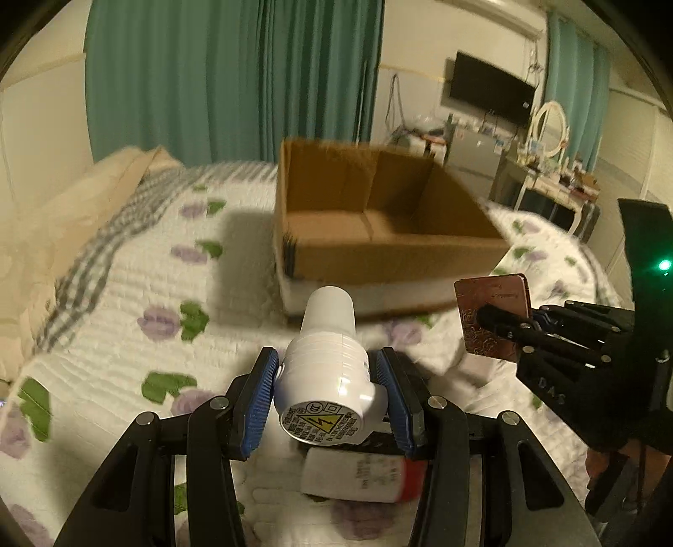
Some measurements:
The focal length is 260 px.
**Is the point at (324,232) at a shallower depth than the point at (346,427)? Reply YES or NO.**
NO

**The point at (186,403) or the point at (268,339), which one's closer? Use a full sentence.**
The nearer to the camera, of the point at (268,339) and the point at (186,403), is the point at (186,403).

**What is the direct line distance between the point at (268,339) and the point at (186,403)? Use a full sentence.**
The point at (268,339) and the point at (186,403) sit about 3.8 in from each other.

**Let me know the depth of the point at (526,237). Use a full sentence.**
The camera's distance to the point at (526,237) comes out to 14.8 in.

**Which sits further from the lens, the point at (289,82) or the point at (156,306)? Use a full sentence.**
Between the point at (156,306) and the point at (289,82), the greater distance from the camera belongs to the point at (289,82).

